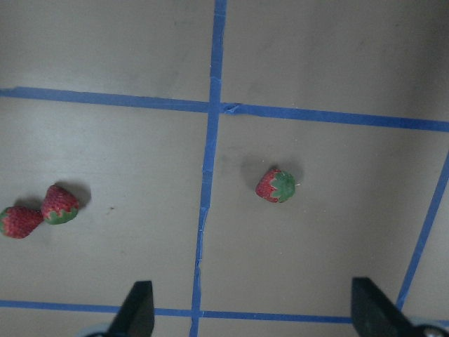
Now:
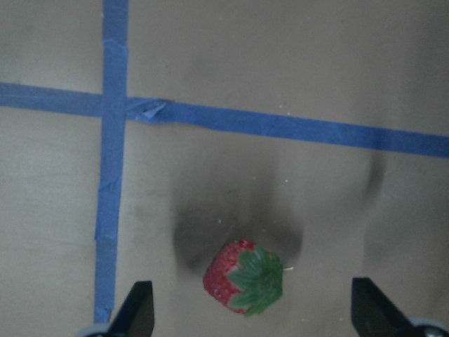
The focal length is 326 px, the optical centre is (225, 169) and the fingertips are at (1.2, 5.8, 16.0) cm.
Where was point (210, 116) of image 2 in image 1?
[259, 110]
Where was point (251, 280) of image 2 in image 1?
[280, 185]
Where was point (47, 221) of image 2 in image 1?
[179, 163]
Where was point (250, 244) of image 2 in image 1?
[279, 170]
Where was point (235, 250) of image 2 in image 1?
[272, 173]
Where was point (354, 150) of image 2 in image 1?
[330, 124]
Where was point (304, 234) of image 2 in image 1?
[305, 167]
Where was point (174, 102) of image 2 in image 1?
[242, 104]
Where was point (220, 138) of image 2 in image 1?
[264, 120]
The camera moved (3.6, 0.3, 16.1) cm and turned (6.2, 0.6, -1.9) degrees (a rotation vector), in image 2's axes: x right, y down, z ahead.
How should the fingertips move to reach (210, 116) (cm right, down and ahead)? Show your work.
Same point in image 1: (259, 110)
Lens distortion: small
Corrected for the turn = (259, 110) rotated by (-6.2, -0.6, 1.9) degrees = (256, 147)
Disparity in x = 256 - 210 = 46 px
Pixels from centre = 256 - 225 = 31 px
Depth = (focal length × move right - pixels from centre × move ahead) / disparity = (326 × 3.6 - 31 × 16.1) / 46 = (1173.6 - 499.1) / 46 = 674.5 / 46 = 14.7 cm
Right of the camera = (x - centre x) × depth / focal length = (210 - 225) × 14.7 / 326 = -0.7 cm
Down from the camera = (y - centre y) × depth / focal length = (116 - 169) × 14.7 / 326 = -2.4 cm
Offset = (right, down, depth) - fingertips = (-0.7, -2.4, 14.7) - (1.2, 5.8, 16.0) = (-1.9, -8.2, -1.3) cm
Would the fingertips close on that exact spot? no
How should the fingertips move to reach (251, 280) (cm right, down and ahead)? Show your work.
Same point in image 1: (280, 185)
Lens distortion: small
Corrected for the turn = (280, 185) rotated by (-6.2, -0.6, 1.9) degrees = (276, 222)
Disparity in y = 222 - 280 = -58 px
Pixels from centre = 222 - 169 = 53 px
Depth = (focal length × move down - pixels from centre × move ahead) / disparity = (326 × 0.3 - 53 × 16.1) / (-58) = (97.8 - 853.3) / (-58) = -755.5 / (-58) = 13.0 cm
Right of the camera = (x - centre x) × depth / focal length = (251 - 225) × 13.0 / 326 = 1.0 cm
Down from the camera = (y - centre y) × depth / focal length = (280 - 169) × 13.0 / 326 = 4.4 cm
Offset = (right, down, depth) - fingertips = (1.0, 4.4, 13.0) - (1.2, 5.8, 16.0) = (-0.2, -1.4, -3.0) cm
Would the fingertips close on that exact spot? maybe
